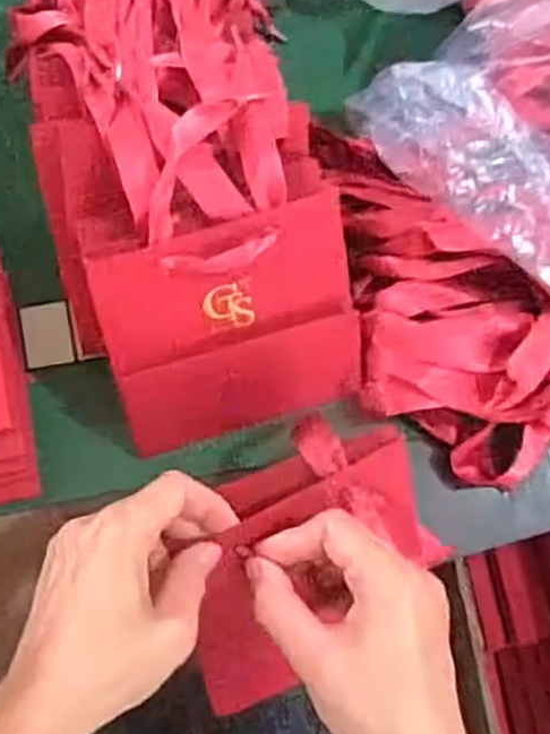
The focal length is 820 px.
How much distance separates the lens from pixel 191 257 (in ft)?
1.386

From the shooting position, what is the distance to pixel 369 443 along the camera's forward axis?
441mm

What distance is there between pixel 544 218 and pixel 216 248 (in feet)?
0.588

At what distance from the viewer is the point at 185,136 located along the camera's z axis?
0.410 m

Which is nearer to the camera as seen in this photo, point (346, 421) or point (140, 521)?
point (140, 521)

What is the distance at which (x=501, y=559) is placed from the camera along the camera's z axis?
0.870 meters

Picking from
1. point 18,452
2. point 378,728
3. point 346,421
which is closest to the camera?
point 378,728

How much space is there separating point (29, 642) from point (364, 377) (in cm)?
24.7

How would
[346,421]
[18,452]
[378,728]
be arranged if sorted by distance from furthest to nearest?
[346,421] > [18,452] > [378,728]

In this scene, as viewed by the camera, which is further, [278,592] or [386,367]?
[386,367]

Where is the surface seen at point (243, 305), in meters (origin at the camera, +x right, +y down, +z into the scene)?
(-0.018, -0.034, 0.450)

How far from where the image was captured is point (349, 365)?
0.483 metres

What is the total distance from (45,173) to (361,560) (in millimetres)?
263

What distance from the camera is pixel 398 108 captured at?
46.7 cm

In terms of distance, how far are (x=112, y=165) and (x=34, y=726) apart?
26.4 cm

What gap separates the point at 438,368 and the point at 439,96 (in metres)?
0.150

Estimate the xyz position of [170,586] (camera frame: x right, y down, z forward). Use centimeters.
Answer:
(-4.8, 9.9, 37.4)

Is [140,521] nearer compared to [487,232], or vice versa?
[140,521]

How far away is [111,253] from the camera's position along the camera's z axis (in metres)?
0.426

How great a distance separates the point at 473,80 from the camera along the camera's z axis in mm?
445

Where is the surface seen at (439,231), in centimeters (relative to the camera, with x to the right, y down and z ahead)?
(9.2, -7.8, 47.8)

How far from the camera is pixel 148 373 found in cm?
44.7

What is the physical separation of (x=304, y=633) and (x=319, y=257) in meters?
0.191
